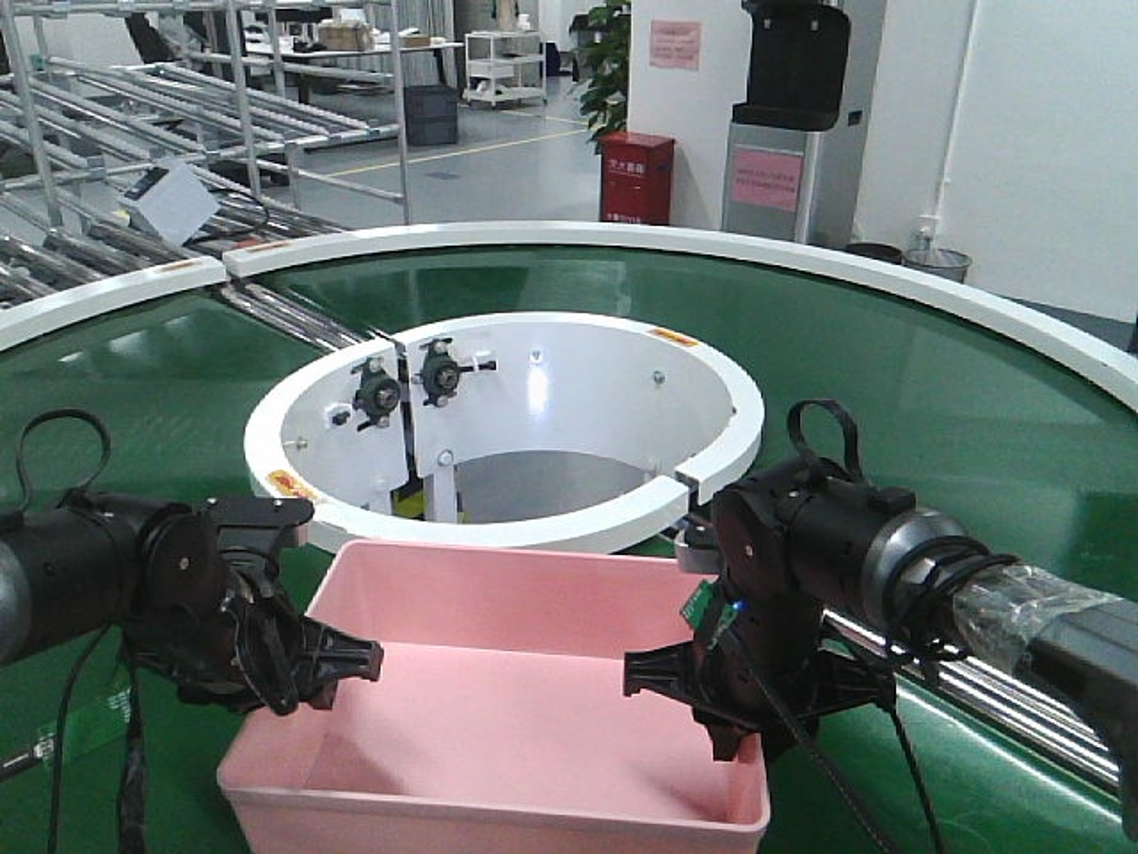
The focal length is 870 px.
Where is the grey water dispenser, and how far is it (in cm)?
(797, 155), 323.7 cm
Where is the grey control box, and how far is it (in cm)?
(173, 193), 195.1 cm
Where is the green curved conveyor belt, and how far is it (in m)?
(980, 422), 1.137 m
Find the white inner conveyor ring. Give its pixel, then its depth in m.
(479, 433), 1.402 m
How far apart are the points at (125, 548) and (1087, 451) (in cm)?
107.8
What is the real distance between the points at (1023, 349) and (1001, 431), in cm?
28.5
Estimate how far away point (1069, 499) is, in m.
0.970
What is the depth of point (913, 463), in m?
1.054
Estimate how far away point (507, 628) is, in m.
0.736
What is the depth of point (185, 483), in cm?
99.5
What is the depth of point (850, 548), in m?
0.371
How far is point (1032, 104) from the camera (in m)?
3.117
